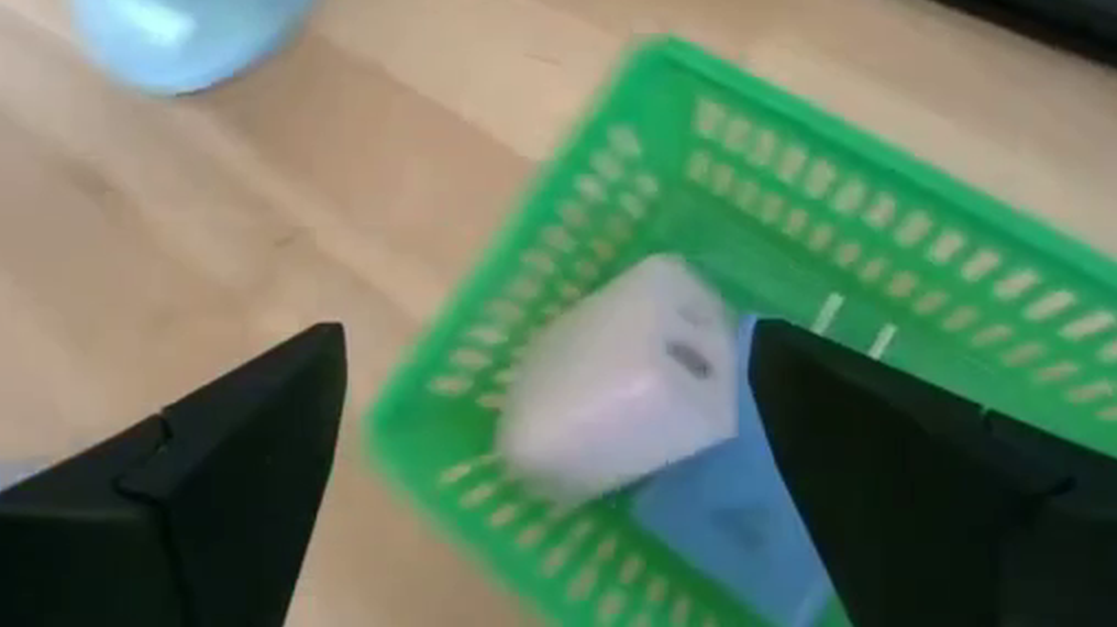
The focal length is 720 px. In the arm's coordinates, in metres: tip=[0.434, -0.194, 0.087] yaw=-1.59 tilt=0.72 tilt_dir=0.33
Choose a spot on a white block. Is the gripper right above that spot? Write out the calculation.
White block: pixel (636, 375)
Going straight down, the gripper lands at: (599, 383)
Offset right in the image ≈ 0.008 m
Offset up in the image ≈ 0.001 m
Image right, in the arm's axes = (cos(yaw), sin(yaw)) = (cos(-1.59), sin(-1.59)) = (-0.019, -1.000)
Image up, in the arm's axes = (-sin(yaw), cos(yaw)) = (1.000, -0.019)
Move = offset right × image right + offset up × image up = 0.008 × (-0.019, -1.000) + 0.001 × (1.000, -0.019) = (0.001, -0.008) m
Goal = tip + move = (0.434, -0.194) + (0.001, -0.008) = (0.435, -0.202) m
Distance to move = √(0.001² + (-0.008)²) = 0.008 m
Lined up (within 0.02 m)? 0.008 < 0.02, so yes
